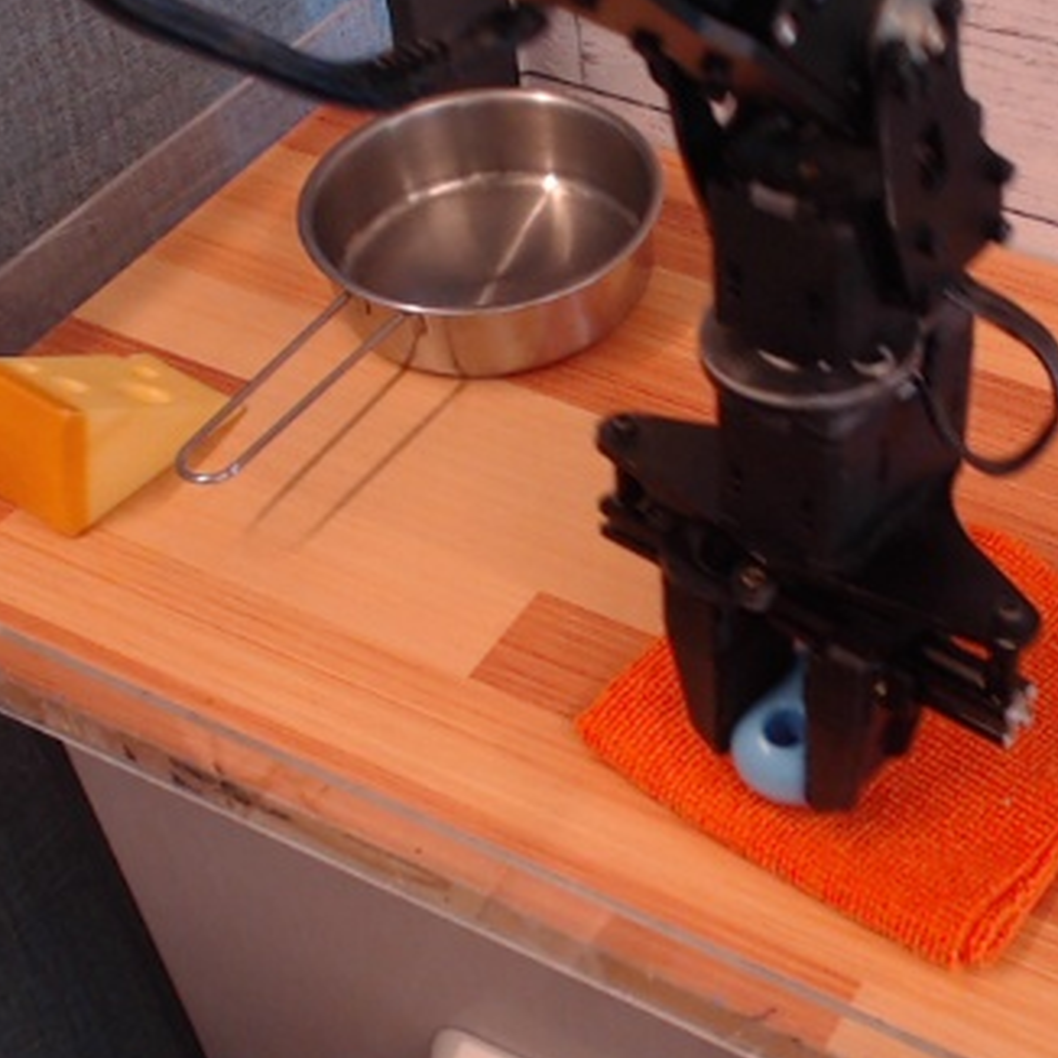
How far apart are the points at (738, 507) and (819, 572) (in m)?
0.020
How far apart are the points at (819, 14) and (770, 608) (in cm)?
15.0
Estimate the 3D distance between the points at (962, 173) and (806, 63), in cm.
5.8
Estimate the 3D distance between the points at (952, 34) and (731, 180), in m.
0.044
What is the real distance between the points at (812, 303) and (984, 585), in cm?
6.8
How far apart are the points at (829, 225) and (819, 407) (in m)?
0.034
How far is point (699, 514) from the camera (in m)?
0.385
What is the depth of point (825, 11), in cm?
27.7
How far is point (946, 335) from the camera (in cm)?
36.5
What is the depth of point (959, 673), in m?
0.375
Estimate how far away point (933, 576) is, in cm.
36.9
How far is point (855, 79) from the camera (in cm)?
29.1
